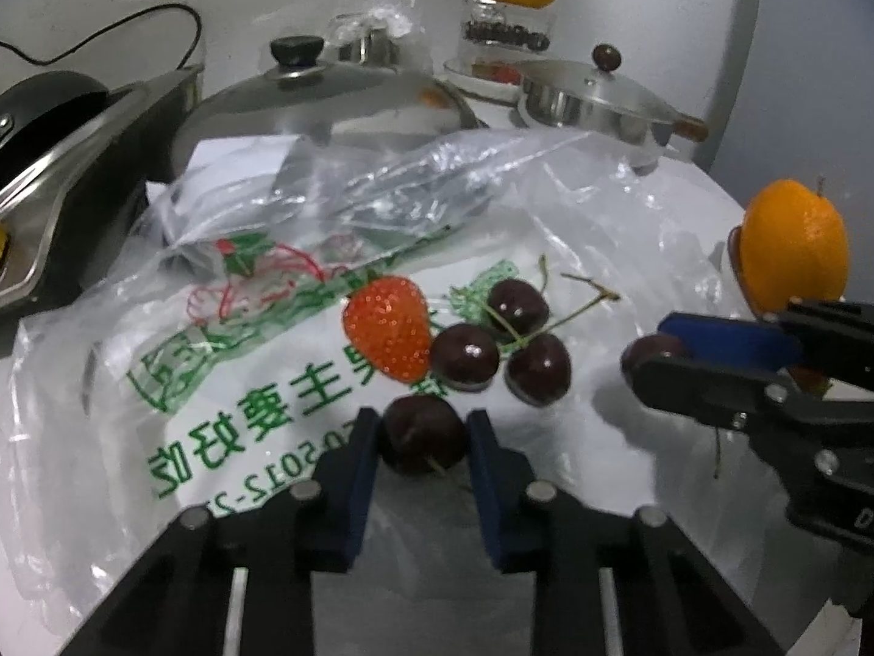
- If the items were numbered upward starting from the bottom of the picture, which of the saucepan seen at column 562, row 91 or the red strawberry seen at column 386, row 317 gets the larger number? Return JSON.
- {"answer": "the saucepan"}
- Does the saucepan sit sideways between the red strawberry seen at column 386, row 317 and the image's left edge? Return JSON.
- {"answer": "no"}
- Which direction should the saucepan be pushed, toward the camera or away from the camera, so it ends up the same distance from the lens as the red strawberry seen at column 386, row 317? Return JSON.
- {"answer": "toward the camera"}
- If a sheet were pulled sideways across the picture so it covered the saucepan before the red strawberry seen at column 386, row 317, which side would it come from, right or left? Return JSON.
- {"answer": "right"}
- If pixel size alone were used to judge real size, would that method underestimate or overestimate the red strawberry seen at column 386, row 317 relative to the saucepan? Return JSON.
- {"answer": "overestimate"}
